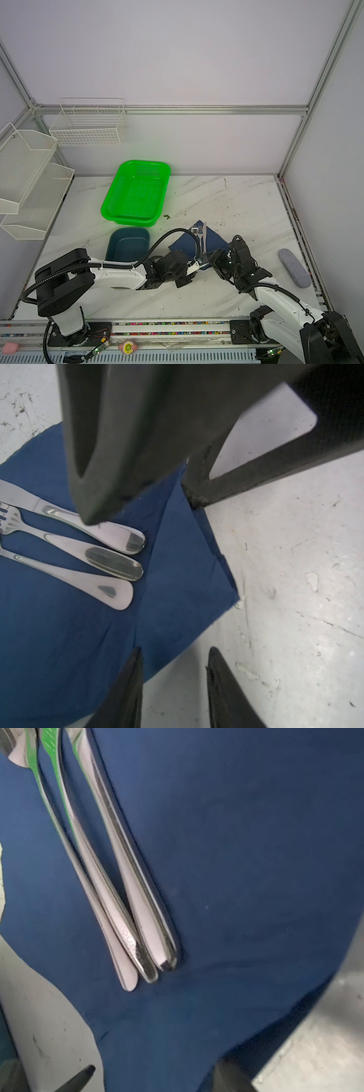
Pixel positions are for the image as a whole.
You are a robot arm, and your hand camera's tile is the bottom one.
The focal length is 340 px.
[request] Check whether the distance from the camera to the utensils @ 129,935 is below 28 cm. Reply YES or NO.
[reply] YES.
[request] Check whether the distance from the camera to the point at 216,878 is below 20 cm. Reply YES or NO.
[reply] YES.
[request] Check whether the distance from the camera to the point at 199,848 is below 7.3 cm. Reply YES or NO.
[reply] NO.
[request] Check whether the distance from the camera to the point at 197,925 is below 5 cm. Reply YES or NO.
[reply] NO.
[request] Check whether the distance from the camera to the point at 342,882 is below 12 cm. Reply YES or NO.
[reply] YES.
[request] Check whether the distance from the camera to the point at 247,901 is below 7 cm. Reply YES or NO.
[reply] NO.
